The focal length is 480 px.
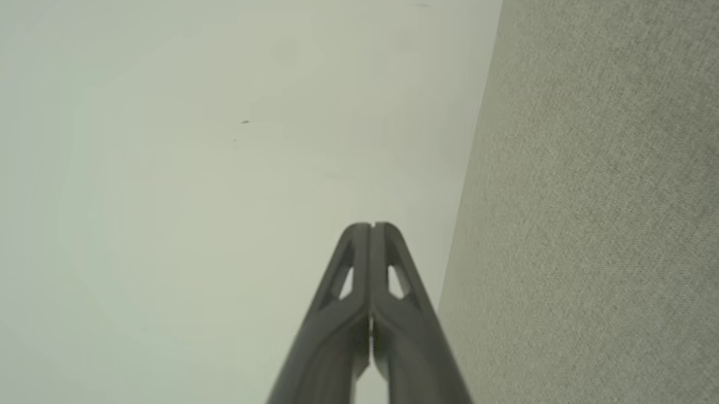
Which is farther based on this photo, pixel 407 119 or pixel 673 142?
pixel 407 119

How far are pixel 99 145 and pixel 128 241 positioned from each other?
140 millimetres

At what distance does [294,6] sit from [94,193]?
33.8 centimetres

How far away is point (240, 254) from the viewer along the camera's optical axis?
26.17 inches

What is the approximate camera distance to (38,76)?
51.2 cm

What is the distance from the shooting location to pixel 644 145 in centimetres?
17.7

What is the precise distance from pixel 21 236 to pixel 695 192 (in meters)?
0.718

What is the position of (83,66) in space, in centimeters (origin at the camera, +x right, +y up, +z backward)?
(-29.3, 14.4, -51.1)

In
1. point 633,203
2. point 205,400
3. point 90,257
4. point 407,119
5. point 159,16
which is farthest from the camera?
point 205,400

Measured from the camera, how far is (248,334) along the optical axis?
751mm

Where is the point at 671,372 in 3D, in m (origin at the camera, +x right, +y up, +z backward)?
(0.112, -0.062, -0.166)

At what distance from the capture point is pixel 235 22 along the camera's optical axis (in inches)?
19.39

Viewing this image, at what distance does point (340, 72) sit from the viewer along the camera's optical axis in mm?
525

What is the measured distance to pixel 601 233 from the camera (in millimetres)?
209

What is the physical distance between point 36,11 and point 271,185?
0.300 m

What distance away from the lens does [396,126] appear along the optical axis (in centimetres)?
56.3

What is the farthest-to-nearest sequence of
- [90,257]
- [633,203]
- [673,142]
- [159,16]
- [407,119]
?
[90,257] > [407,119] > [159,16] > [633,203] > [673,142]

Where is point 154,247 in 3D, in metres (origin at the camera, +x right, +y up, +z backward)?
(-0.270, -0.060, -0.647)

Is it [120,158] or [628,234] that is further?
[120,158]

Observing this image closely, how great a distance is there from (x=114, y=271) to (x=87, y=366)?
209 millimetres

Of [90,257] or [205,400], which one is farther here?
[205,400]

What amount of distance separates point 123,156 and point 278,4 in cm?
26.0

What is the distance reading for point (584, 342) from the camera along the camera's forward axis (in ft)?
0.740
